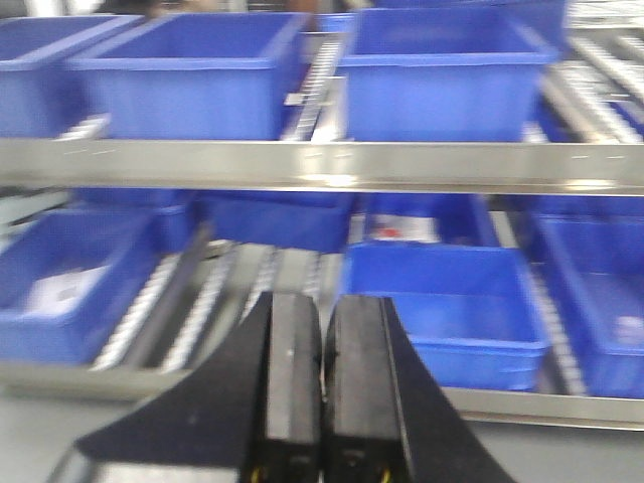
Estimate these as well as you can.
Can you see whether the spot at pixel <456, 115> or the spot at pixel <268, 346> is farther from the camera? -> the spot at pixel <456, 115>
Between the spot at pixel <473, 454> and the spot at pixel <466, 211>, how far is it? -> roughly 143.9 cm
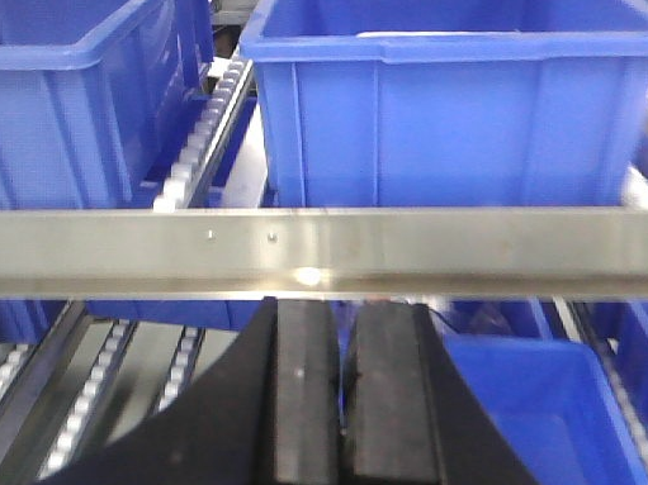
Between the spot at pixel <32, 151> and the spot at pixel <563, 89>, how far is it? -> roughly 45.3 cm
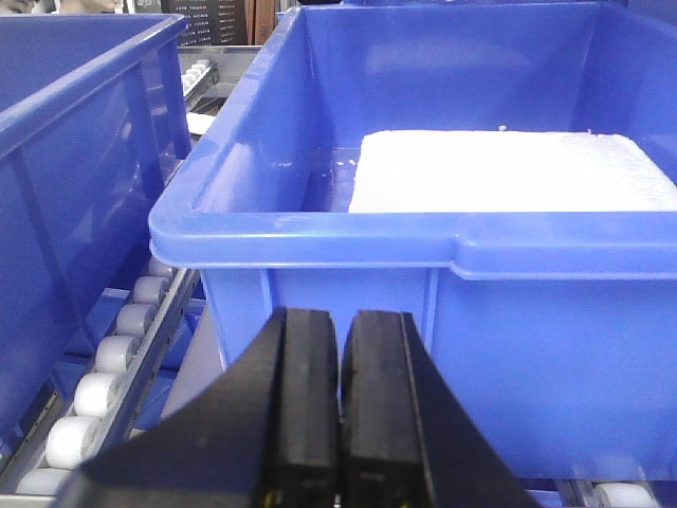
Between the spot at pixel <250, 419> and the spot at pixel <392, 269>, how far is it? -> roughly 13.3 cm
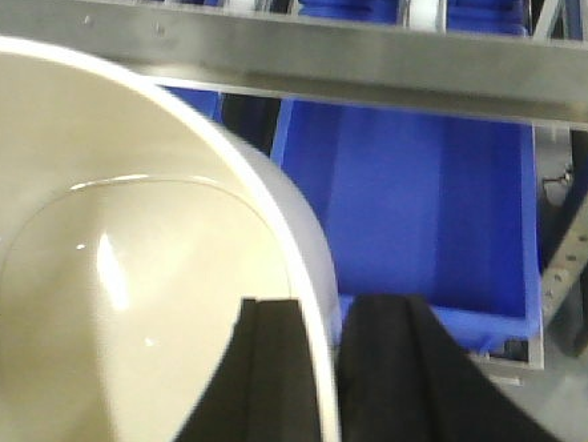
Between the spot at pixel <568, 298> and the spot at pixel <92, 273>, how far is it? -> roughly 114.7 cm
